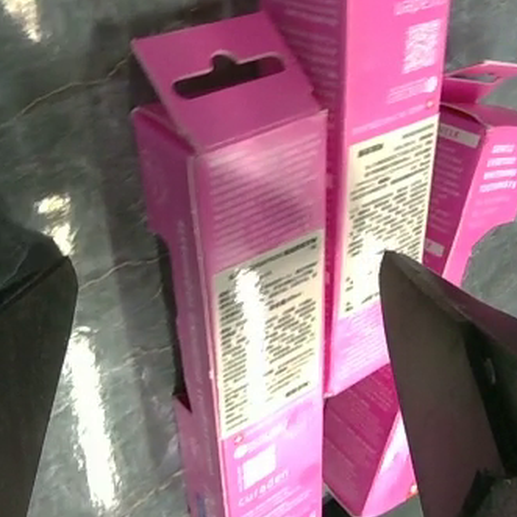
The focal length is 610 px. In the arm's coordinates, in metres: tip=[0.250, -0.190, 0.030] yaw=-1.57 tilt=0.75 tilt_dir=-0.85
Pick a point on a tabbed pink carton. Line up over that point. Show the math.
Tabbed pink carton: pixel (233, 156)
Spot straight below the gripper: (223, 270)
Gap right in the image ≈ -0.003 m
Gap up in the image ≈ 0.032 m
Image right, in the arm's axes = (cos(yaw), sin(yaw)) = (cos(-1.57), sin(-1.57)) = (0.001, -1.000)
Image up, in the arm's axes = (-sin(yaw), cos(yaw)) = (1.000, 0.001)
Move = gap right · image right + gap up · image up = -0.003 · (0.001, -1.000) + 0.032 · (1.000, 0.001) = (0.032, 0.003) m
New position = tip + move = (0.250, -0.190) + (0.032, 0.003) = (0.282, -0.187) m
Length of the move = √(0.032² + 0.003²) = 0.032 m
Lined up before moving (within 0.02 m)? 0.032 ≥ 0.02, so no
